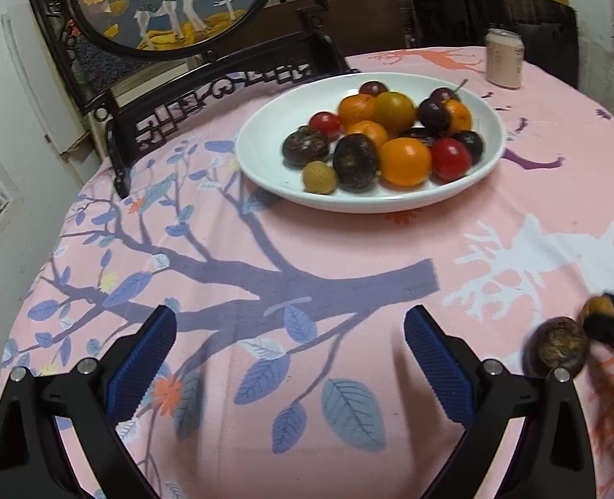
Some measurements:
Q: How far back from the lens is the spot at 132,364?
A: approx. 3 in
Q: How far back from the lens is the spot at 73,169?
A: approx. 38 in
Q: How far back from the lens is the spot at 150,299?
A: approx. 8 in
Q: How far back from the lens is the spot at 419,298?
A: approx. 6 in
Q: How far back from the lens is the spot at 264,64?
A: approx. 14 in
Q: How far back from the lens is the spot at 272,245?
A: approx. 8 in
